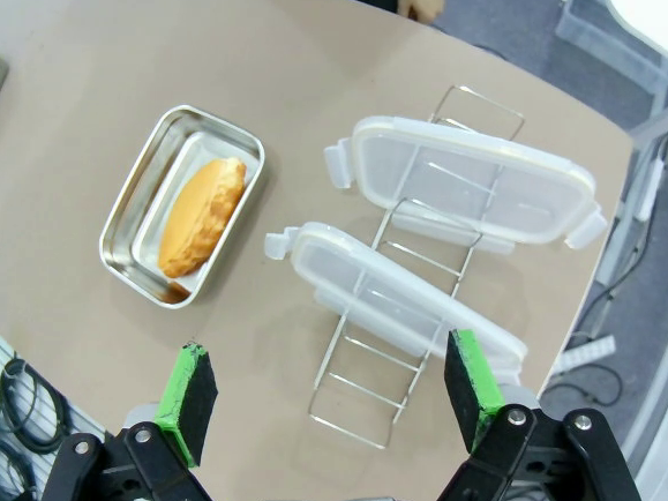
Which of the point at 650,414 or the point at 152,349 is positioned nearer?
the point at 152,349

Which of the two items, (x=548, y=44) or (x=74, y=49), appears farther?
(x=548, y=44)

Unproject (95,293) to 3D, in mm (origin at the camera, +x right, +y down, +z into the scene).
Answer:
(-298, 53, 464)

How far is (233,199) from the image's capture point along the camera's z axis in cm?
41.7

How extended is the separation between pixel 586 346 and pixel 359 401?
3.373 ft

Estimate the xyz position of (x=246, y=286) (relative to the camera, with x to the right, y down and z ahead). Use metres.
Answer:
(-0.093, 0.038, 0.435)

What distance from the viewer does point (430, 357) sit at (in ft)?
1.305

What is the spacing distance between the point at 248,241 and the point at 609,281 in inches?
46.30

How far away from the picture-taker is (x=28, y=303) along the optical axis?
47.9 cm

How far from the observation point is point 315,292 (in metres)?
0.416

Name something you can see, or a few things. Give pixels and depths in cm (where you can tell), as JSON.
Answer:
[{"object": "wire rack", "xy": [357, 402]}, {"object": "smooth bun", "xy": [203, 214], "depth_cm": 40.1}]

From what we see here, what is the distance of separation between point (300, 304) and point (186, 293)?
0.424 feet

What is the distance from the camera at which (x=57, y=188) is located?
503 millimetres

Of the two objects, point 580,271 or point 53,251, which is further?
point 53,251

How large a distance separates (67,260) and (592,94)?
1568 millimetres

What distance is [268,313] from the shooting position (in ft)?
1.401

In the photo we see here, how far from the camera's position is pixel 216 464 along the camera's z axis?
407mm

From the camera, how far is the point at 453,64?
0.444 meters
